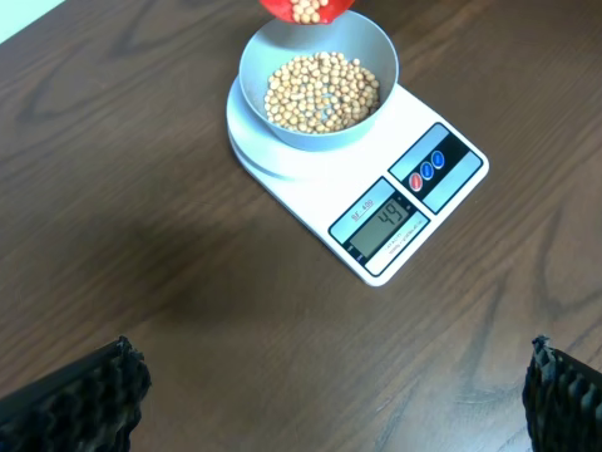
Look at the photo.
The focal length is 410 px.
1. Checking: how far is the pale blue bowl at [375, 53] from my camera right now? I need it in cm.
32.7 cm
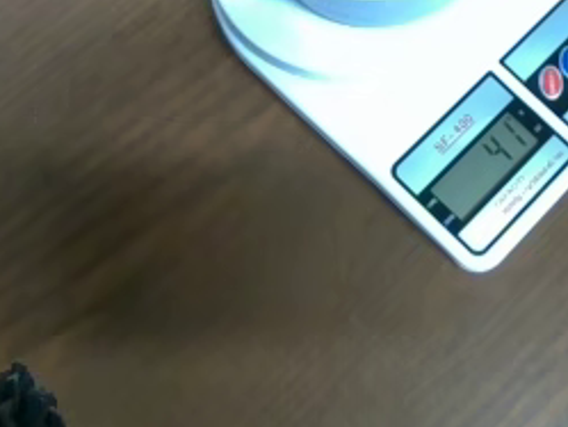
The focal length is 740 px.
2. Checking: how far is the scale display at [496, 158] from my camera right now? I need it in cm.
32.1 cm
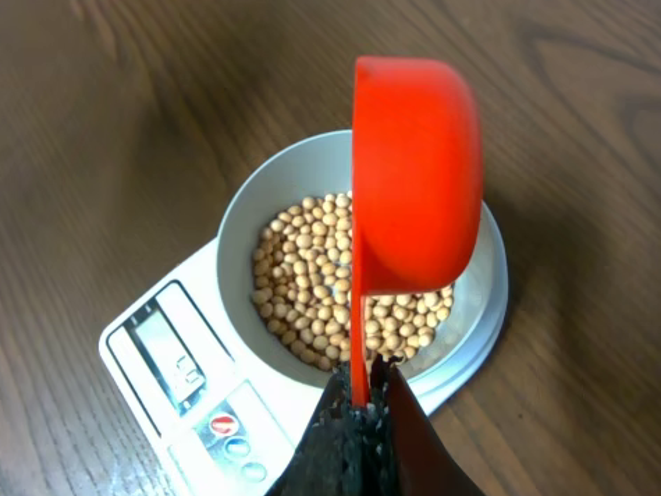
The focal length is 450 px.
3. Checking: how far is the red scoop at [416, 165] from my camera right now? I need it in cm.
9.7 cm
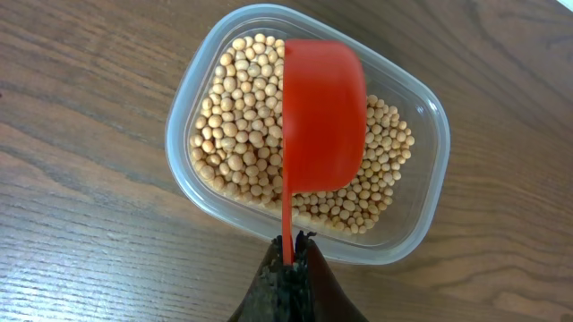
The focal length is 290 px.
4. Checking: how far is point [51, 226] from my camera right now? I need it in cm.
17.8 cm
